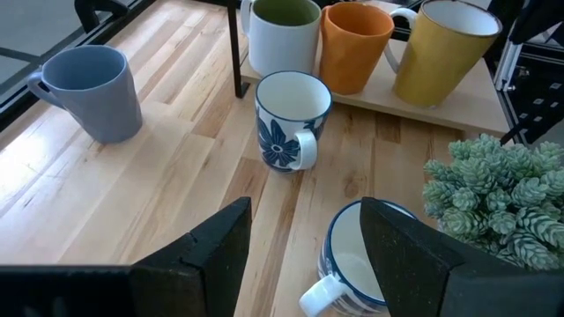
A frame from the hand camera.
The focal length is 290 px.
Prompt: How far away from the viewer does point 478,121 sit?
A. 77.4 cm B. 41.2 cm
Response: B

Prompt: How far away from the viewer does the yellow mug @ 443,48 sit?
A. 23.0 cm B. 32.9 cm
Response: B

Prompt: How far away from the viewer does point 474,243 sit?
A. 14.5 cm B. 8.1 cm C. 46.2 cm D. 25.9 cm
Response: D

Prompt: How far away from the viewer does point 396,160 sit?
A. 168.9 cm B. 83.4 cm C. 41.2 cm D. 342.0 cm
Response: C

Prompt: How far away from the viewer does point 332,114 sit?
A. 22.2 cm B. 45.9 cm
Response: B

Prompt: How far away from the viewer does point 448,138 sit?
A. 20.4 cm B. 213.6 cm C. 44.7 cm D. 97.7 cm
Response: C

